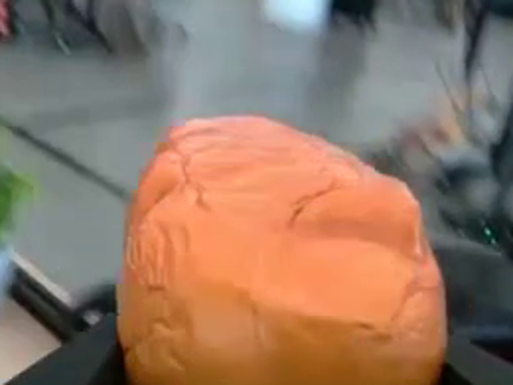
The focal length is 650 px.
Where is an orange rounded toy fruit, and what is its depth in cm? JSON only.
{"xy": [283, 307], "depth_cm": 8.0}
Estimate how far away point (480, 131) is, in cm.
302.7
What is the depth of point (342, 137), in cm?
353.0
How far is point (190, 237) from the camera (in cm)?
8.6
